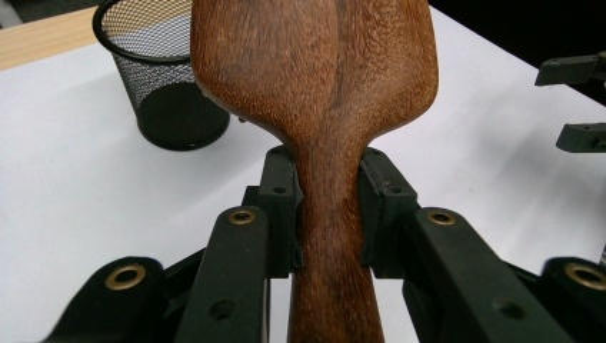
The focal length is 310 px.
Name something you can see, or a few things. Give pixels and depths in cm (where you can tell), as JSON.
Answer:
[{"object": "black mesh cup", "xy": [166, 79]}, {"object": "hairbrush", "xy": [315, 79], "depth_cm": 9.8}]

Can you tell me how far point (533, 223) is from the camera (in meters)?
0.29

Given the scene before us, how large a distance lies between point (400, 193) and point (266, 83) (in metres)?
0.05

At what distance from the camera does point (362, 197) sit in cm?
9.1

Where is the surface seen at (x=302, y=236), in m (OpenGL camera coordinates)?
(0.000, -0.019, -0.089)

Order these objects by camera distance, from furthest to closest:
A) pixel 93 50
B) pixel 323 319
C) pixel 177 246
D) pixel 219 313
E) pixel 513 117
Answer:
pixel 513 117, pixel 93 50, pixel 177 246, pixel 323 319, pixel 219 313

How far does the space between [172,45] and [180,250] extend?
0.16 meters

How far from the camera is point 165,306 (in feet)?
0.20

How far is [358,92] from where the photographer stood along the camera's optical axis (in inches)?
3.89

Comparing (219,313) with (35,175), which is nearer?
(219,313)

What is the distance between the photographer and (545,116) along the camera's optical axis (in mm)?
385

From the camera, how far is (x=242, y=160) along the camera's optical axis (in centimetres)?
27.5

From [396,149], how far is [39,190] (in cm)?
30.6

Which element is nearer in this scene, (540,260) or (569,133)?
(569,133)

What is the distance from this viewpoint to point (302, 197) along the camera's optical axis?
0.09 meters

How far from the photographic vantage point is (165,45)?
0.24m

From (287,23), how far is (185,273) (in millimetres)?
78

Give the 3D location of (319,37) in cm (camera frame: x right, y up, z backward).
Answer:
(0.6, 4.2, -9.8)
